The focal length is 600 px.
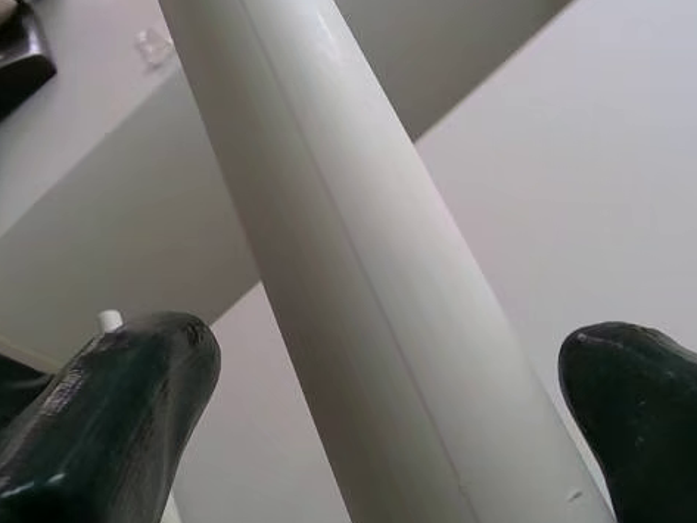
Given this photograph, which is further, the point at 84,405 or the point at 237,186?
the point at 237,186

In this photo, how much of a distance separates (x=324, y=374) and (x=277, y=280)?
0.052 feet

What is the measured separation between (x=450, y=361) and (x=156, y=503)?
0.042m

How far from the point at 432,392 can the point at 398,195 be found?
29 millimetres

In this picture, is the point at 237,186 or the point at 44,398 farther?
the point at 237,186

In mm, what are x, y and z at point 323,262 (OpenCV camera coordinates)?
(-3, 0, 82)

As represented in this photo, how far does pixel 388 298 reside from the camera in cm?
7.9

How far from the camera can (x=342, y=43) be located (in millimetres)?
101

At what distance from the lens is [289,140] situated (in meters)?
0.089

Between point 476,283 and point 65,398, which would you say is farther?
point 476,283

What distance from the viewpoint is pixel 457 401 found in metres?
0.074

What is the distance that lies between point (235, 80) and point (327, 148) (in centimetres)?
2.0

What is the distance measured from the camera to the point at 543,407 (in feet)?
0.262

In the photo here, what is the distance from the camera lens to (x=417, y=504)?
71mm

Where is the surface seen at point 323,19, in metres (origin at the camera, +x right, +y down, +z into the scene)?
(-0.004, -0.040, 0.101)

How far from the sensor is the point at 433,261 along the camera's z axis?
3.30 inches

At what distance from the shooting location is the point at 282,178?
0.088m

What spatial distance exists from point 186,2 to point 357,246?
5.6cm

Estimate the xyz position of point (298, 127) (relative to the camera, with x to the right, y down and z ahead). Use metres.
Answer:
(-0.007, -0.020, 0.089)

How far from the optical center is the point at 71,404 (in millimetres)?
63
